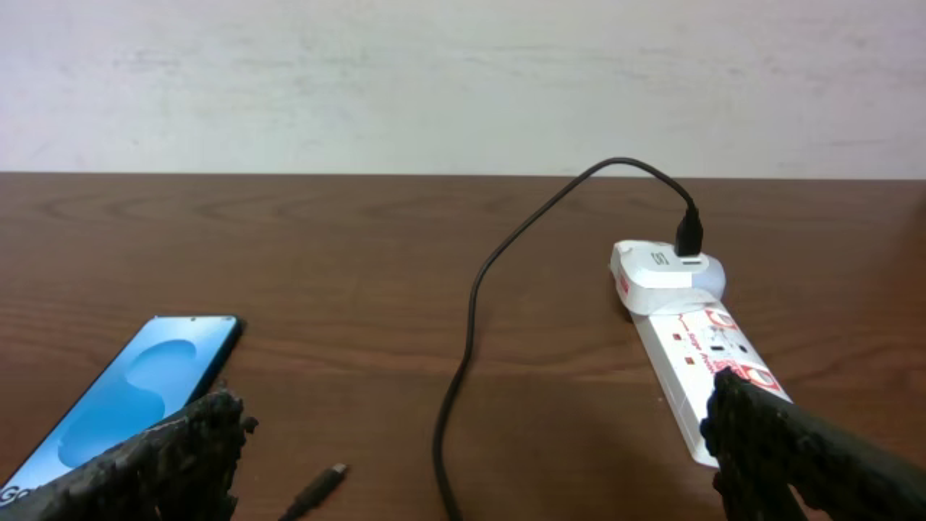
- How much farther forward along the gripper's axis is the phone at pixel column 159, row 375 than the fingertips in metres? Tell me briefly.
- Approximately 0.177 m.
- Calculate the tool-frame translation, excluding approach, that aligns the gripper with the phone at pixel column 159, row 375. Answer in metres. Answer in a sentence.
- Shift 0.200 m to the left and 0.129 m down.
